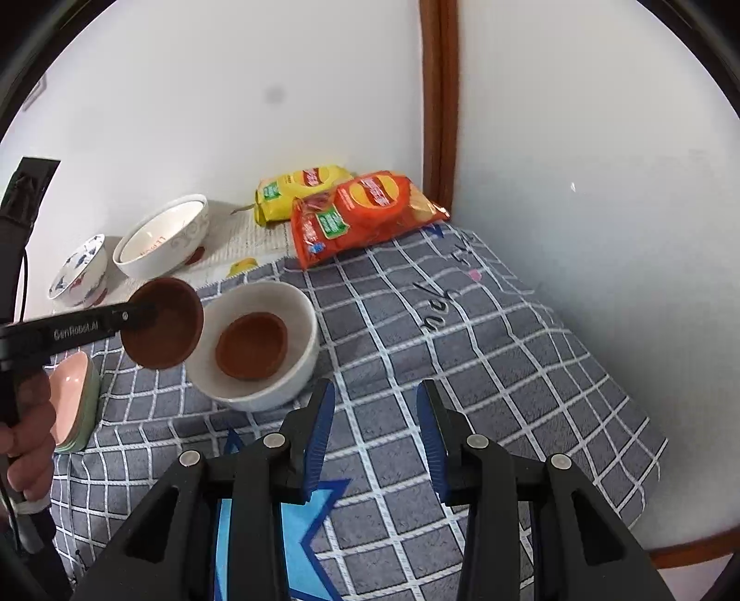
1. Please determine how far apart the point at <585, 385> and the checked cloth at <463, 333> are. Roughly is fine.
around 15 cm
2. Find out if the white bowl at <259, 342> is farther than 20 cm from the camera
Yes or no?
yes
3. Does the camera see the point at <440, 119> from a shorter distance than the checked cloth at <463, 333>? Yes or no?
no
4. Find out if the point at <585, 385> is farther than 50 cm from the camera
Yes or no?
no
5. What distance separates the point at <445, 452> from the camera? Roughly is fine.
around 7 cm
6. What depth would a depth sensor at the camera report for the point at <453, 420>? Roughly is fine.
around 9 cm
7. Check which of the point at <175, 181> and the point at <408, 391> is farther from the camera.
the point at <175, 181>
